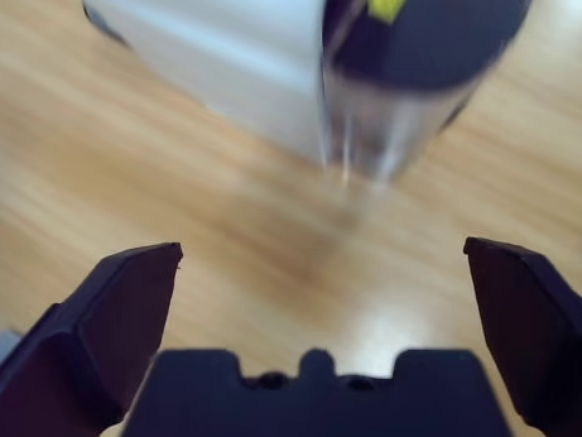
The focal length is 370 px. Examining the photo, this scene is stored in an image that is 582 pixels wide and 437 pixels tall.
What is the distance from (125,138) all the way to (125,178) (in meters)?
0.038

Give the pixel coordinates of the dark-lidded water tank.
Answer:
(427, 22)

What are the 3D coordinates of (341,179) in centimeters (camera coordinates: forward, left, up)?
(33.6, -4.5, 3.4)

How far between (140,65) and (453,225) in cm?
32.1

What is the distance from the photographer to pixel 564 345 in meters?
0.071

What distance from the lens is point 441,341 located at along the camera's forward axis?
0.303 metres

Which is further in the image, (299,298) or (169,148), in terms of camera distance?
(169,148)

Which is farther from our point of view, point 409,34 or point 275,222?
point 275,222

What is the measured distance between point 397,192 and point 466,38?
0.556 feet

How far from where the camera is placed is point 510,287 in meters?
0.094

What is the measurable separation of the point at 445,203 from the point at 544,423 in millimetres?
260

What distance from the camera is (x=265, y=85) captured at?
227 mm

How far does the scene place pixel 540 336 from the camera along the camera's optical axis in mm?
79

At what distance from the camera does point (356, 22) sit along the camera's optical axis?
176 millimetres

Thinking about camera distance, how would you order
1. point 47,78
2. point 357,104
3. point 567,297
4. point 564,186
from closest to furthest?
point 567,297, point 357,104, point 564,186, point 47,78

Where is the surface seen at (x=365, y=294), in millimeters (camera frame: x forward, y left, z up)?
(318, -65, -66)

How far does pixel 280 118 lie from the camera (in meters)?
0.268

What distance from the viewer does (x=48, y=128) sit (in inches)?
14.98
